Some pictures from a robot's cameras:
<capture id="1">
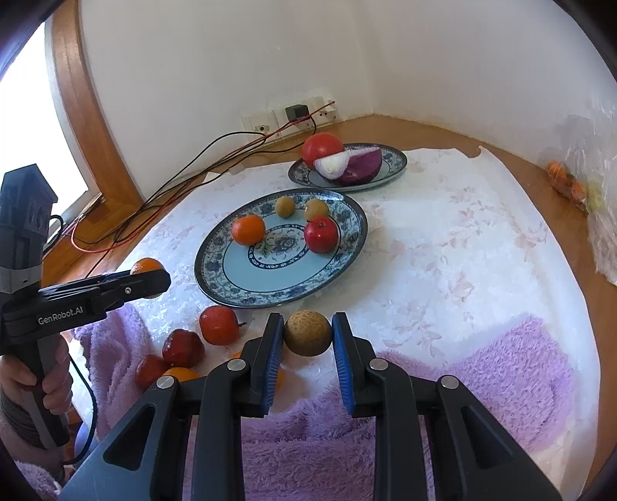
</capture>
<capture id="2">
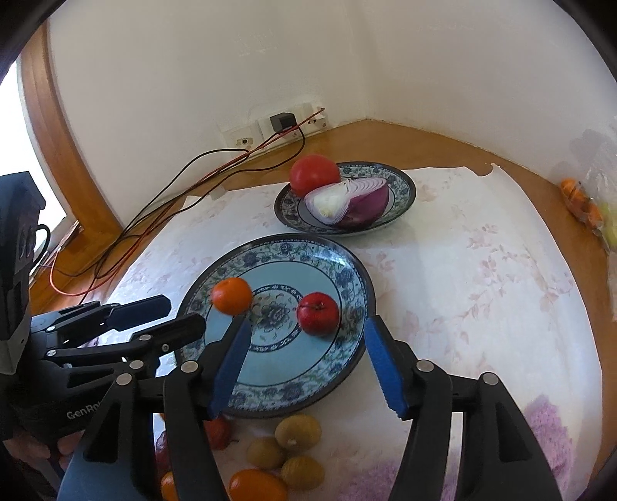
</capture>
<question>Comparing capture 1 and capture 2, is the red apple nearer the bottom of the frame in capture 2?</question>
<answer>Yes</answer>
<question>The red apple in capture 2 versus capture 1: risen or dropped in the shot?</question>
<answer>Dropped</answer>
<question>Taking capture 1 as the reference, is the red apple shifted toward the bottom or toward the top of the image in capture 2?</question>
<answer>Toward the bottom</answer>
